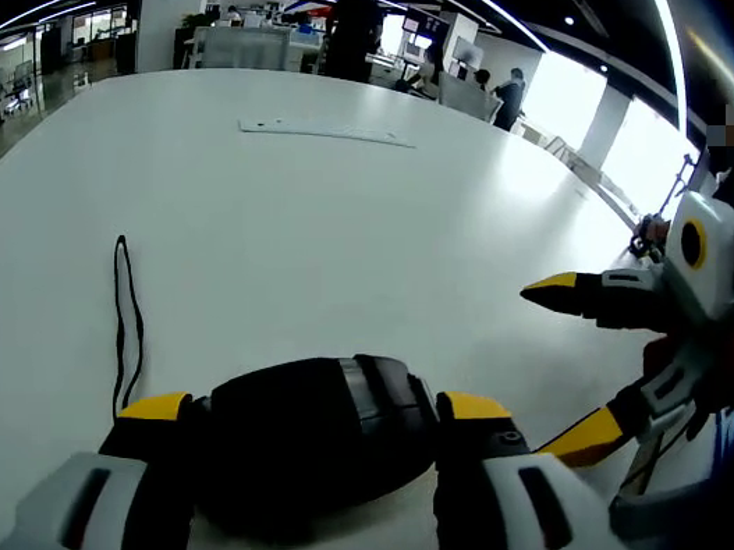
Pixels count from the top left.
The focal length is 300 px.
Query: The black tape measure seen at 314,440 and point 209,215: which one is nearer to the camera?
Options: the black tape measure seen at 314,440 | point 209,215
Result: the black tape measure seen at 314,440
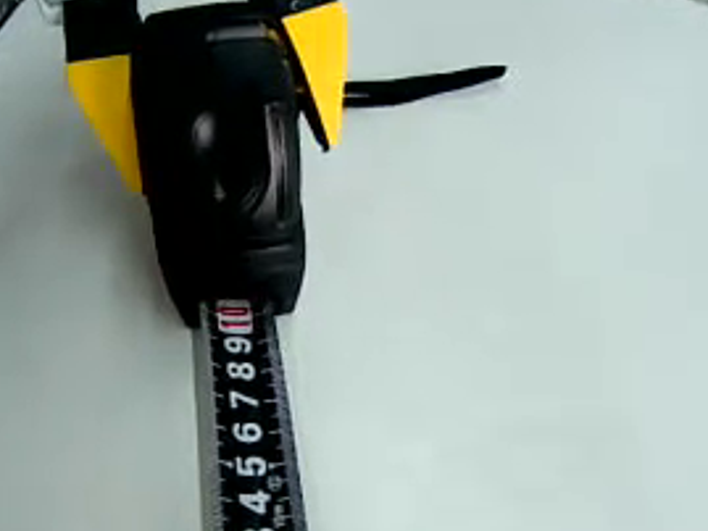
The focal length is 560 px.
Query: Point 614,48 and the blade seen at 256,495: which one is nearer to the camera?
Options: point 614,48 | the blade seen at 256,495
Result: the blade seen at 256,495
